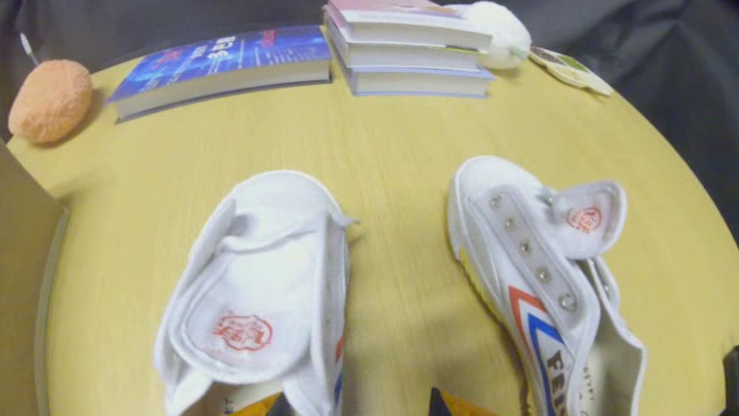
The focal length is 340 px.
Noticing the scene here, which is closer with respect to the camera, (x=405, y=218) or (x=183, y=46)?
(x=405, y=218)

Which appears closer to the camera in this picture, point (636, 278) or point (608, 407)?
point (608, 407)

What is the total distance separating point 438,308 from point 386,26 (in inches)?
12.19

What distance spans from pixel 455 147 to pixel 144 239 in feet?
0.917

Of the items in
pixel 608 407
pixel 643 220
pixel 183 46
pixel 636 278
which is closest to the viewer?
pixel 608 407

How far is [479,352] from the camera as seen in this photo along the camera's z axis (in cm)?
17.1

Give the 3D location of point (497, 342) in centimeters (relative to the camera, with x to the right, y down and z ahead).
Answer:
(7.8, 8.9, 17.7)

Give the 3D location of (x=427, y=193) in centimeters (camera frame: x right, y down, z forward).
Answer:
(4.5, -1.4, 26.0)

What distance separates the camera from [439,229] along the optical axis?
0.771 feet

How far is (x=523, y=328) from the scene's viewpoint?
5.74 inches

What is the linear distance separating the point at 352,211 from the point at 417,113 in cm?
17.0

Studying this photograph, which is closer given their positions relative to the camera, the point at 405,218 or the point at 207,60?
the point at 405,218

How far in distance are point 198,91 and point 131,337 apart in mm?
303

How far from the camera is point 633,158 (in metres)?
0.364

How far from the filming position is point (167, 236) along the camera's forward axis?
0.216 metres

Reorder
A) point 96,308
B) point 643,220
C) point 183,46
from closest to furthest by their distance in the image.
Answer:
point 96,308 < point 643,220 < point 183,46

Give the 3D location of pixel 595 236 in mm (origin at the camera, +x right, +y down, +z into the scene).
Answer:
(107, 10, 134)

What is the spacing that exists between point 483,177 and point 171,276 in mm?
219

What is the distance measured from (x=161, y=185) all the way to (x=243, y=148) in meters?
0.082

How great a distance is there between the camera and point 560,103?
1.410 feet

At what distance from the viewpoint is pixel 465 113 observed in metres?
0.357

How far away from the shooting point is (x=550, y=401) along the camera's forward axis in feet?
0.402

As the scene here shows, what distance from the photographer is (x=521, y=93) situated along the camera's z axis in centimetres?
42.1
